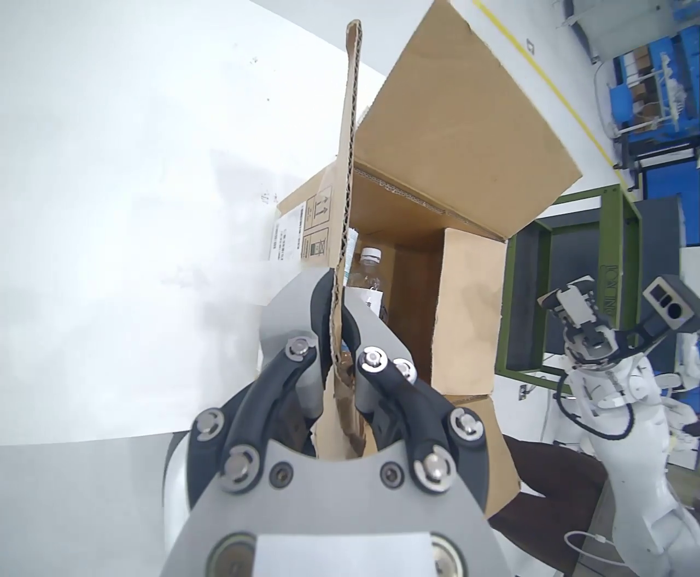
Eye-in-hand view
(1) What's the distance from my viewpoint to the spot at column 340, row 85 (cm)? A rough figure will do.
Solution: 42 centimetres
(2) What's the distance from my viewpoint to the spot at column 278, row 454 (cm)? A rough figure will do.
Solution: 6 centimetres
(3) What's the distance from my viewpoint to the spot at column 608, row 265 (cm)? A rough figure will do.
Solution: 73 centimetres
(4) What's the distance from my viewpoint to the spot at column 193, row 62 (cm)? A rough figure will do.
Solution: 31 centimetres
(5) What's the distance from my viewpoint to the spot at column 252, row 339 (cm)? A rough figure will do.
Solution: 35 centimetres
